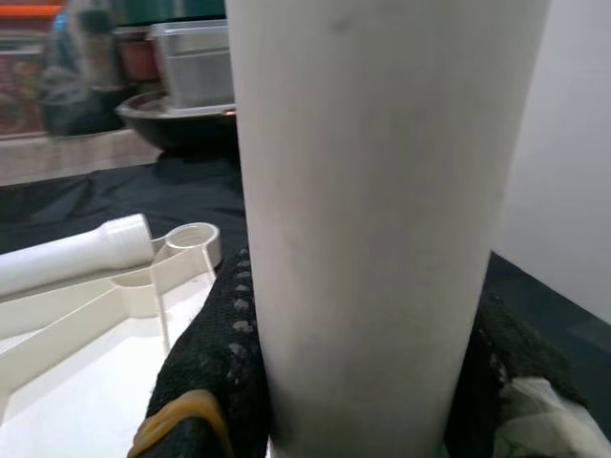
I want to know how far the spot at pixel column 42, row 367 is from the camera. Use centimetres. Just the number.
22.7
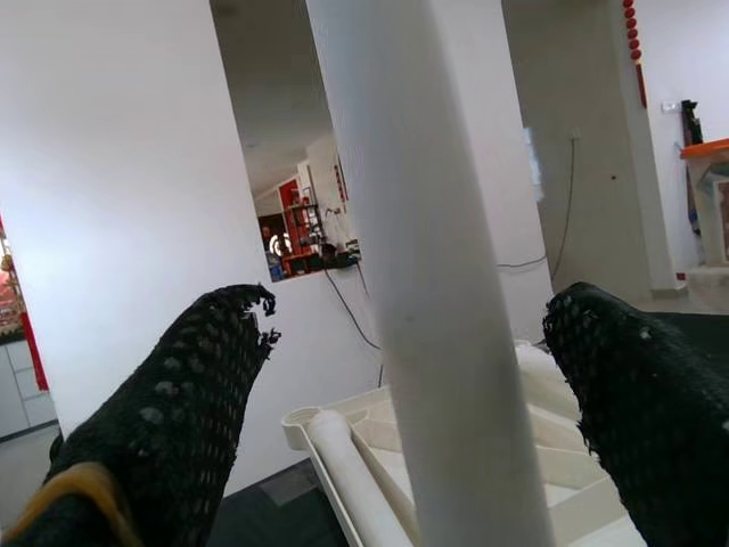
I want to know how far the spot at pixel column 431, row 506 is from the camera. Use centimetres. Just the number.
9.2
